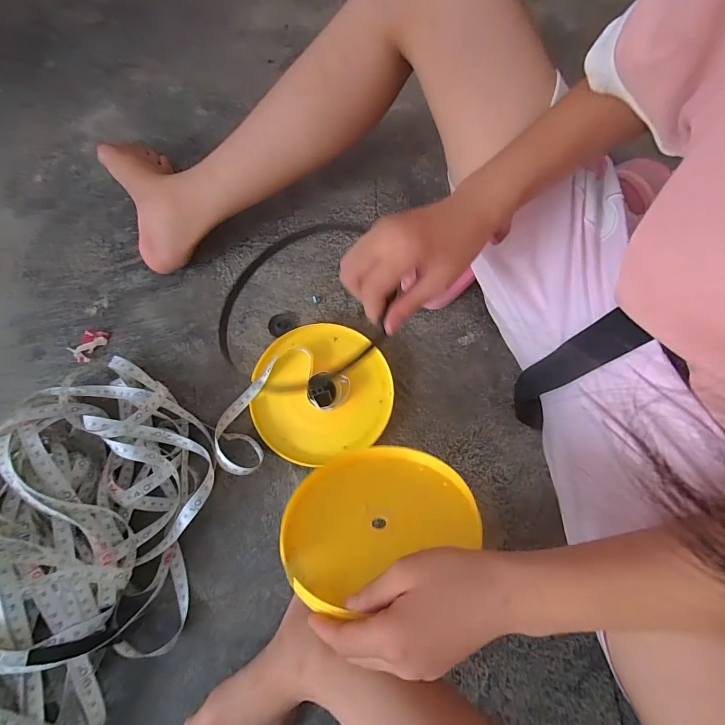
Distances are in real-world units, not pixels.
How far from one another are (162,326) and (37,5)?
53.4 cm

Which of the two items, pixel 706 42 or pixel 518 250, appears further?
pixel 518 250

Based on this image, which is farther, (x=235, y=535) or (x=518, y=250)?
(x=235, y=535)

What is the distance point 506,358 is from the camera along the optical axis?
0.42 meters

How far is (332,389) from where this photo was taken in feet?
1.29

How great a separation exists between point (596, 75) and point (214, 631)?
0.52 meters

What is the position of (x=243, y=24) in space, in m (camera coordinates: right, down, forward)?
(-0.174, -0.493, 0.551)

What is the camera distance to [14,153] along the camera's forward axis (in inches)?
18.87

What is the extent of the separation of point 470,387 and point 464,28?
0.32 metres

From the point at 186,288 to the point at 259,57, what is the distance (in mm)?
357

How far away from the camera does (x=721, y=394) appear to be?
0.708 ft

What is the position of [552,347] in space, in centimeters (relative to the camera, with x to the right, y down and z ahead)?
(16.2, -1.3, 32.1)

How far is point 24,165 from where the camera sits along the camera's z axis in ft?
1.56

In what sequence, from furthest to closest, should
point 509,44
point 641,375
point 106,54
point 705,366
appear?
point 106,54
point 509,44
point 641,375
point 705,366

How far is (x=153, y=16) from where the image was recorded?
559 millimetres

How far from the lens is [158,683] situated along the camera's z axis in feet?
1.12

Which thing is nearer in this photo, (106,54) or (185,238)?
(185,238)

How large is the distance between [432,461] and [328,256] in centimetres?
26.7

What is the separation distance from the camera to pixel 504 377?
419 mm

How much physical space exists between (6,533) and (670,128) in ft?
1.84

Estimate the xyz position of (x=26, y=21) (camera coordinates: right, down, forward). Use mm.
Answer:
(-469, -476, 527)

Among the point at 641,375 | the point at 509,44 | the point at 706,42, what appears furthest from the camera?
the point at 509,44

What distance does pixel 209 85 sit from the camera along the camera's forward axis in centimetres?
52.4
